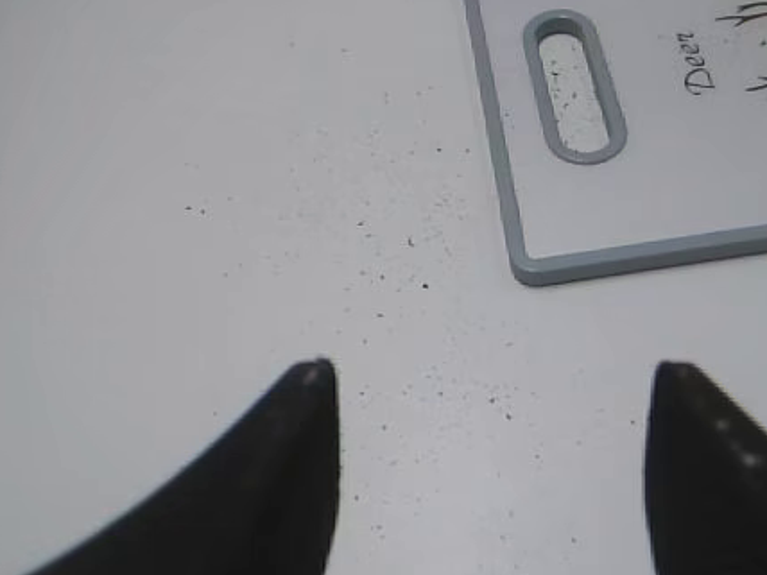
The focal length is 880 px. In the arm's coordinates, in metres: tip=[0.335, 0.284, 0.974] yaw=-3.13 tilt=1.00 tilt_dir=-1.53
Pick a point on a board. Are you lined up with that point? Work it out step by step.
Board: pixel (651, 194)
Spot straight below the gripper: below the image
Offset right in the image ≈ 0.071 m
Offset up in the image ≈ 0.206 m
Image right, in the arm's axes = (cos(yaw), sin(yaw)) = (cos(-3.13), sin(-3.13)) = (-1.000, -0.012)
Image up, in the arm's axes = (-sin(yaw), cos(yaw)) = (0.012, -1.000)
Move = offset right × image right + offset up × image up = 0.071 × (-1.000, -0.012) + 0.206 × (0.012, -1.000) = (-0.069, -0.207) m
Goal = tip + move = (0.335, 0.284) + (-0.069, -0.207) = (0.266, 0.077) m
Distance to move = √((-0.069)² + (-0.207)²) = 0.218 m
Lined up (within 0.02 m)? 0.218 ≥ 0.02, so no
